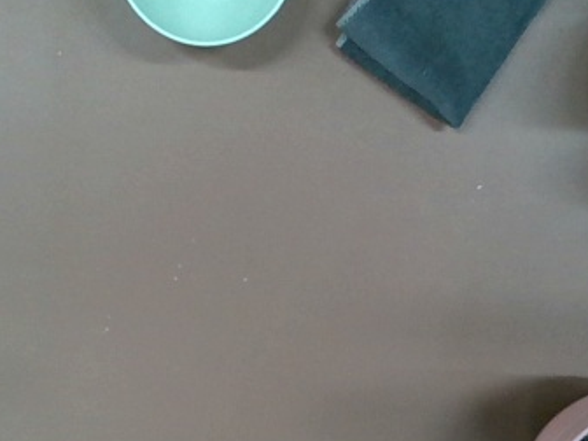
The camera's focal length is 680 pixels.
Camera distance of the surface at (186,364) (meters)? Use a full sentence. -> The surface at (186,364) sits 0.540 meters from the camera.
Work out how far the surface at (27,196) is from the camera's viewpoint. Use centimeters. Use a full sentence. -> Relative to the camera, the surface at (27,196) sits at a depth of 51.5 centimeters.
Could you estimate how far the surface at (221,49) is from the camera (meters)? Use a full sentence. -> The distance from the camera to the surface at (221,49) is 0.515 meters.
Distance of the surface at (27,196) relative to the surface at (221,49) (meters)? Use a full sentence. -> The Euclidean distance from the surface at (221,49) to the surface at (27,196) measures 0.185 meters.
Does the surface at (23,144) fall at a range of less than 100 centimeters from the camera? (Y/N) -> Y
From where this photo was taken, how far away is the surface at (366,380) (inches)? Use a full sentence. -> The distance from the camera to the surface at (366,380) is 21.8 inches.
